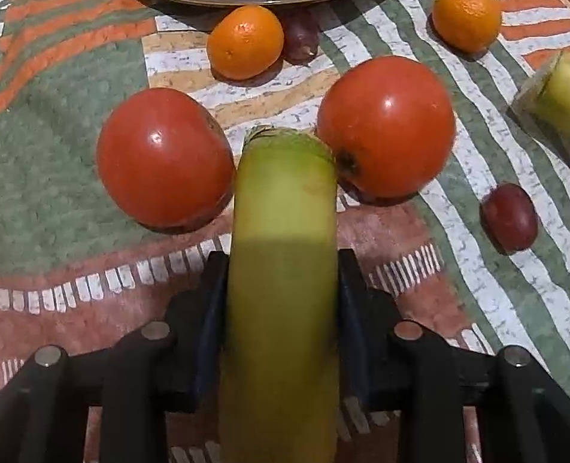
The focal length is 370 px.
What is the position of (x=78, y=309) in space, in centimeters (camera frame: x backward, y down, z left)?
(-12.0, 3.2, 7.6)

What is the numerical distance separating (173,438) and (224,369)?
0.137 feet

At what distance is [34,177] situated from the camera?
0.13 meters

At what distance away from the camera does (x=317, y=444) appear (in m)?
0.09

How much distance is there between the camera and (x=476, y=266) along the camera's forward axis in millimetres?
127

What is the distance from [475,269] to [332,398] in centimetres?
7.2

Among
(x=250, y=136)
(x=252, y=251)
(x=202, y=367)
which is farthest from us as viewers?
(x=250, y=136)

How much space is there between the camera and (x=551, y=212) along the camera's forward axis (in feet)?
0.43

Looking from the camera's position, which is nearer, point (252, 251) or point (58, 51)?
point (252, 251)

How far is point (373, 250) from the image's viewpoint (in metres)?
0.13

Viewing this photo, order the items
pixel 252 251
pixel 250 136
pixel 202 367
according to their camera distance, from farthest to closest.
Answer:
pixel 250 136
pixel 252 251
pixel 202 367

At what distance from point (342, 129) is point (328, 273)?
0.05 m

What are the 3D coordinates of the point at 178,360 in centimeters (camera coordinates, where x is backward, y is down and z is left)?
(-7.6, 2.9, 2.3)

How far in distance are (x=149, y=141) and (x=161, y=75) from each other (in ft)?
0.20

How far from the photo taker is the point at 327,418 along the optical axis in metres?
0.09

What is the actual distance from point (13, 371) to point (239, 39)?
155 millimetres

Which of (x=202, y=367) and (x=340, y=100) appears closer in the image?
(x=202, y=367)

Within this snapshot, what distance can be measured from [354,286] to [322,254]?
0.01 m

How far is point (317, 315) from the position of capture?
3.78 inches

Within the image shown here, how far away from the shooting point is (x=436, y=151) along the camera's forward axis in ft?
0.37

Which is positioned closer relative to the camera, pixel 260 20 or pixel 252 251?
pixel 252 251

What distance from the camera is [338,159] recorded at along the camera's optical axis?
0.12 metres

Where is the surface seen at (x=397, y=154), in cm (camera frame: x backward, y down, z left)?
(-11.0, -2.3, -3.6)
